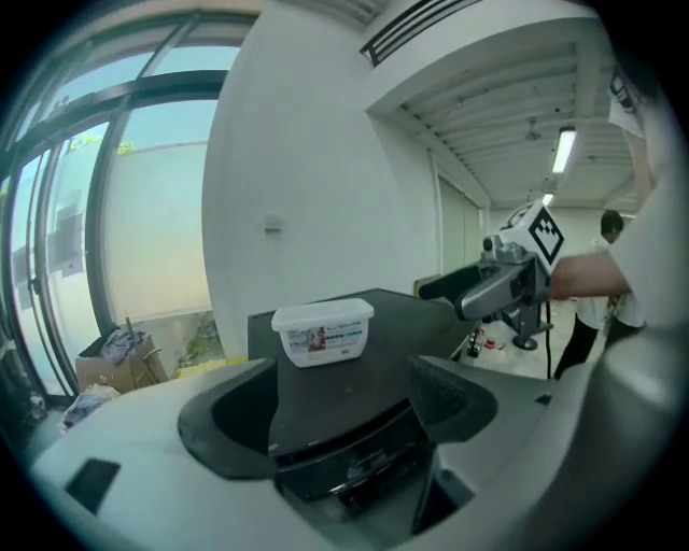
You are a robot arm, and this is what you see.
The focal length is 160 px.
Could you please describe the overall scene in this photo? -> A bright indoor room with white walls and tall windows on the left is seen through a wide fisheye lens. A white lidded plastic container sits on a dark table in front of the gripper's jaws, and a second gripper device with a black-and-white marker is on the right. People are partly visible on the right, and a cardboard box filled with items is on the floor to the left.
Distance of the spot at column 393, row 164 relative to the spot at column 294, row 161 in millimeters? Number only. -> 969
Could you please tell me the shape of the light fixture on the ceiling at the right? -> It is long and narrow, like a straight bar.
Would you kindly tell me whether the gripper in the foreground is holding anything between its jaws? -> No, the foreground gripper's jaws are open and empty.
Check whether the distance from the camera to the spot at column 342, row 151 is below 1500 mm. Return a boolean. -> True
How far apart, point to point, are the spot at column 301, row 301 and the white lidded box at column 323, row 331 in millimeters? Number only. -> 771
